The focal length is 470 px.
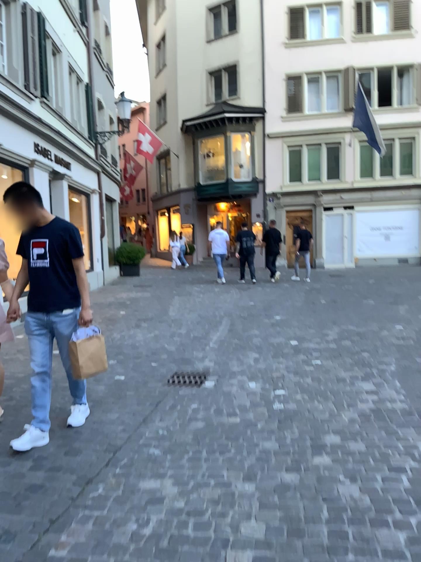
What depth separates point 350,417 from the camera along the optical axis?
329 centimetres

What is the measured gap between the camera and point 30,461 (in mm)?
2814

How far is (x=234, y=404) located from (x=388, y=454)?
130cm

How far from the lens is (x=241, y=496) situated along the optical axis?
2.36 metres

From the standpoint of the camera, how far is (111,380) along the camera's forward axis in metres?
4.47

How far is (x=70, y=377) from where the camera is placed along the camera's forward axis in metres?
3.16

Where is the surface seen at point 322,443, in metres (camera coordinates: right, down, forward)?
(0.70, 1.04, 2.91)

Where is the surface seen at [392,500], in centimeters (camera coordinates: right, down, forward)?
(88, 109, 226)

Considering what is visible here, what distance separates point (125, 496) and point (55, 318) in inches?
51.0

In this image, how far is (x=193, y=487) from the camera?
2475mm

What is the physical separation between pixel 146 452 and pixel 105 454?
257 mm

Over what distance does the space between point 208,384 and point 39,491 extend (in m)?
2.03

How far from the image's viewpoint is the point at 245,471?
2607 millimetres

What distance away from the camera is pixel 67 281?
3.16 m

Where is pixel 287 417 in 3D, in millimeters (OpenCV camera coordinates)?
(557, 1019, 3365)

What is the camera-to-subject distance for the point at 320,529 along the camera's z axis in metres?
2.04
